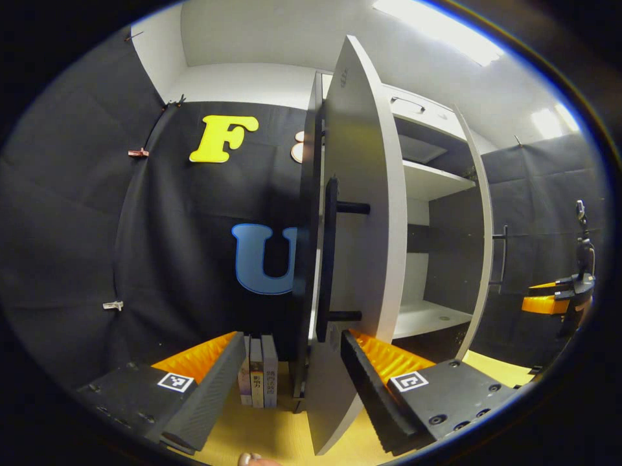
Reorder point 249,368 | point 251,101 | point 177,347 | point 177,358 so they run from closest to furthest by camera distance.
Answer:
point 177,358
point 249,368
point 177,347
point 251,101

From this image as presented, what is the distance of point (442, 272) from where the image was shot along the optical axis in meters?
0.61

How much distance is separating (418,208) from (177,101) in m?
1.36

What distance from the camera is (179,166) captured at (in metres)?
0.74

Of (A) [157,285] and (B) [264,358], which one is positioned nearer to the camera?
(B) [264,358]

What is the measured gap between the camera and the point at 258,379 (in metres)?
0.39

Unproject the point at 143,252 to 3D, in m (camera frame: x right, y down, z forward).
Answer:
(-0.703, 0.090, 0.663)

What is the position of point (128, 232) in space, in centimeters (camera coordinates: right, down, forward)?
(-77.4, -0.9, 63.2)

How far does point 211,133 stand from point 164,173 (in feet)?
1.03

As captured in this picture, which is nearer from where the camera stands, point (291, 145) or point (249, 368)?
point (249, 368)

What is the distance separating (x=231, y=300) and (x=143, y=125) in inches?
40.99

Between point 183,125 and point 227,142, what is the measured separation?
27.8 cm

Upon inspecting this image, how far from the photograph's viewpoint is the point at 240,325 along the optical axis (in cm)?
78.4

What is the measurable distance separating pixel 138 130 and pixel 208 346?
1.06 metres

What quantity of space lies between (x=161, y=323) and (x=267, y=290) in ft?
1.75

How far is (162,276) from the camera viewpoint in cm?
68.7

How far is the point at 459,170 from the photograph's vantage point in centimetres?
50.7

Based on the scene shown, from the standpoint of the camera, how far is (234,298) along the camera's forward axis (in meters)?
0.79

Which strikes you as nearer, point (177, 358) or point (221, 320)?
point (177, 358)

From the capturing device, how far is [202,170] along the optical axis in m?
0.78

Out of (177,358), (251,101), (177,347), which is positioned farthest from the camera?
(251,101)

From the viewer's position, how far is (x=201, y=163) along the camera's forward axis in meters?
0.78

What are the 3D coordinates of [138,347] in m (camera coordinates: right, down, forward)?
(-0.807, 0.629, 0.573)
